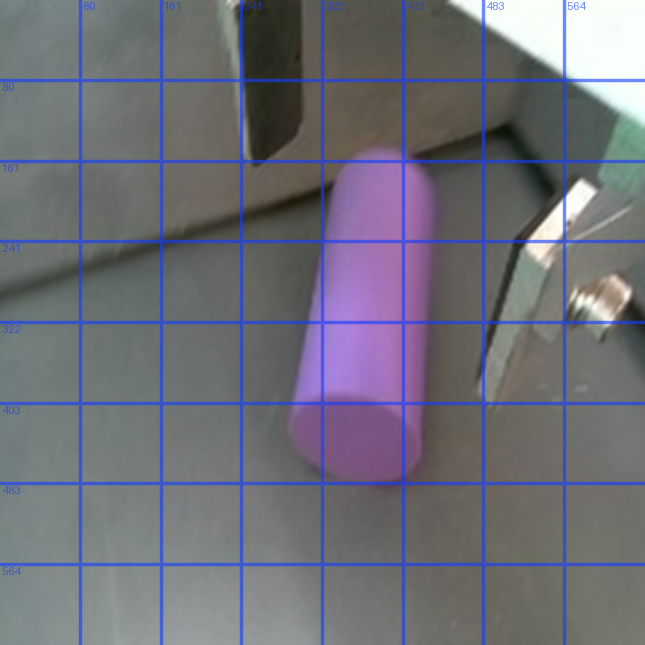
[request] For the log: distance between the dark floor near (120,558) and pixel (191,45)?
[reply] 0.184 m
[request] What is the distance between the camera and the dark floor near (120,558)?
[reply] 0.205 m
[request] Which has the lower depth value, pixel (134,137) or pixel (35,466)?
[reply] Pixel (35,466)
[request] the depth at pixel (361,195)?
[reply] 0.230 m
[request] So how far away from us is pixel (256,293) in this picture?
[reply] 0.267 m
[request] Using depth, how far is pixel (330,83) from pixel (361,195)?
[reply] 0.079 m
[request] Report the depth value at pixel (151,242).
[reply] 0.280 m
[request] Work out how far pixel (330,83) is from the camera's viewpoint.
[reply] 0.286 m
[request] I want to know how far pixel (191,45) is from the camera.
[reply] 0.270 m
